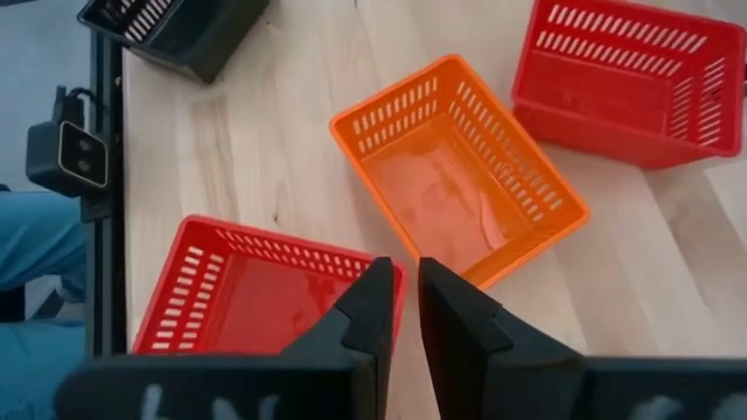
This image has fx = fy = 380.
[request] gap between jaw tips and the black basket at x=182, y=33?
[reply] The gap from the gripper tips to the black basket at x=182, y=33 is around 377 millimetres.
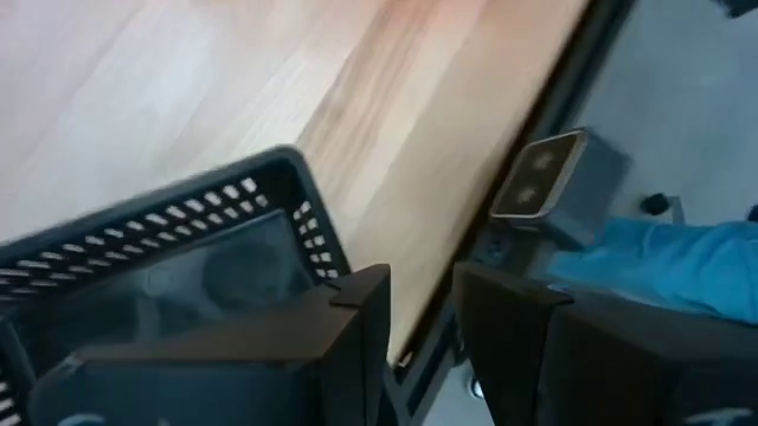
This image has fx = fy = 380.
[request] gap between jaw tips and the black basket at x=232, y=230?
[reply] The gap from the gripper tips to the black basket at x=232, y=230 is around 116 millimetres.
